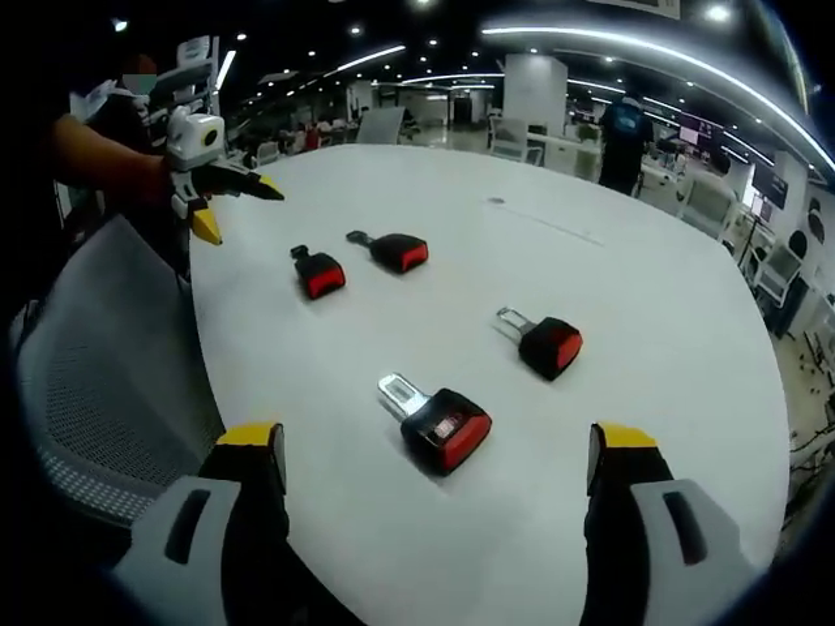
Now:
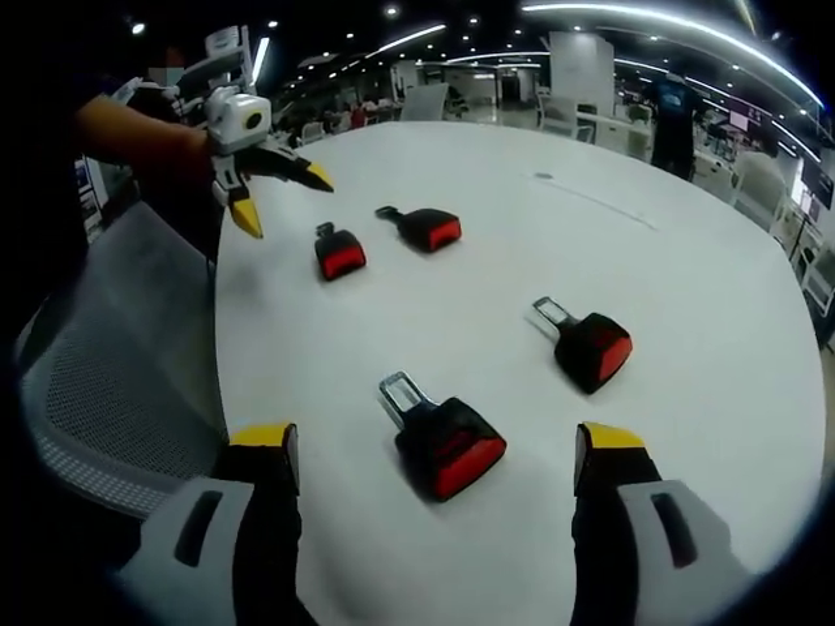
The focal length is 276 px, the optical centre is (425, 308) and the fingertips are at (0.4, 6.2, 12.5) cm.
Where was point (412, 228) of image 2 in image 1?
[385, 252]
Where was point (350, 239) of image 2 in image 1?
[329, 261]
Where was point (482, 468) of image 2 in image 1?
[475, 443]
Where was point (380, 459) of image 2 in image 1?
[383, 446]
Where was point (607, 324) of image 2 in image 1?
[560, 325]
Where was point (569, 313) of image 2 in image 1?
[528, 319]
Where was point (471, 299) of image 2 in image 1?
[443, 311]
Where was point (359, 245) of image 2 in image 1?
[339, 267]
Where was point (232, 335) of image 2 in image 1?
[223, 348]
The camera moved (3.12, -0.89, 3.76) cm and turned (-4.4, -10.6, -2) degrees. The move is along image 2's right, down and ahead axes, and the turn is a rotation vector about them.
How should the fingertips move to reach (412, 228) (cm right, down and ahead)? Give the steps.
In image 1: (385, 252)
Lens distortion: small
Corrected for the turn = (385, 252) rotated by (4.4, 10.6, 2) degrees = (438, 230)
Parallax in x = 438 - 412 = 26 px
Pixels from centre = 438 - 425 = 13 px
Depth = (focal length * move right - pixels from centre * move ahead) / parallax = (276 * 3.12 - 13 * 3.76) / 26 = (861.12 - 48.88) / 26 = 812.24 / 26 = 31.2 cm
Right of the camera ≈ -1.5 cm
Down from the camera ≈ -9.3 cm
From the fingertips = (right, down, depth) - fingertips = (-1.5, -9.3, 31.2) - (0.4, 6.2, 12.5) = (-1.9, -15.5, 18.7) cm
Would closing now pinch that exact spot? no
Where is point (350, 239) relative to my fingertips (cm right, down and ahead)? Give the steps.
In image 1: (329, 261)
Lens distortion: small
Corrected for the turn = (329, 261) rotated by (4.4, 10.6, 2) degrees = (384, 239)
Parallax in x = 384 - 350 = 34 px
Pixels from centre = 384 - 425 = -41 px
Depth = (focal length * move right - pixels from centre * move ahead) / parallax = (276 * 3.12 - (-41) * 3.76) / 34 = (861.12 - (-154.16)) / 34 = 1015.28 / 34 = 29.9 cm
Right of the camera ≈ -8.6 cm
Down from the camera ≈ -7.9 cm
From the fingertips = (right, down, depth) - fingertips = (-8.6, -7.9, 29.9) - (0.4, 6.2, 12.5) = (-9.0, -14.1, 17.4) cm
Would closing now pinch that exact spot? no
